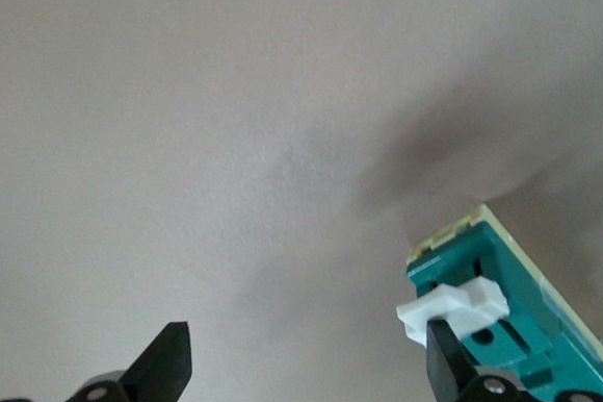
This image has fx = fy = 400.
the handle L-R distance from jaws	right by 0.055 m
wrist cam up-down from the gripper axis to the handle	up by 0.013 m
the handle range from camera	0.149 m
